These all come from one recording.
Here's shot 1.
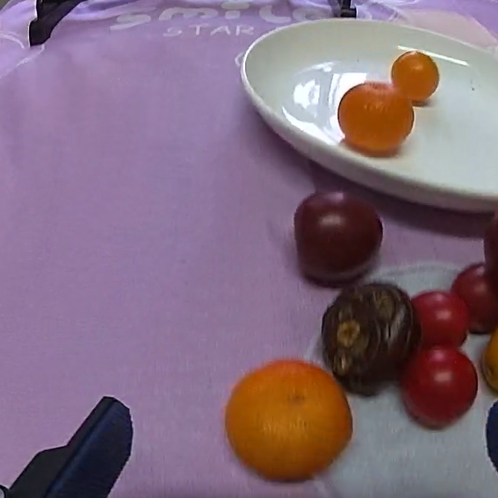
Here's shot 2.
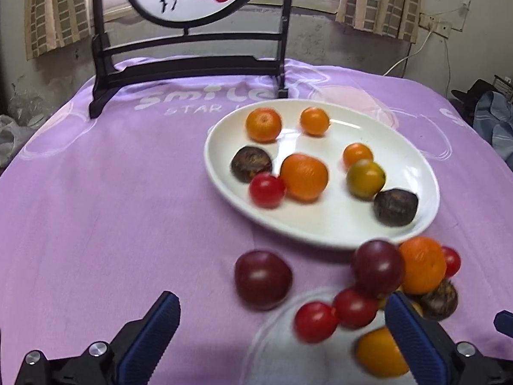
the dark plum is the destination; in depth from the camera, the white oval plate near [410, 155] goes closer
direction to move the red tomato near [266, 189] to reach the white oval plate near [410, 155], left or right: right
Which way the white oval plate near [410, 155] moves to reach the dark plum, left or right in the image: left.
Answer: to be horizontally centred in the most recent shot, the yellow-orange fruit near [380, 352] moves left.
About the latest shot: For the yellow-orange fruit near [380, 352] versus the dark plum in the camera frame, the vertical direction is down.
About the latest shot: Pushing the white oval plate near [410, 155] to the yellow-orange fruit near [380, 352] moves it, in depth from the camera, closer
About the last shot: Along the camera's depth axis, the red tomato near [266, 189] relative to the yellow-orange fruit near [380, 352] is farther.
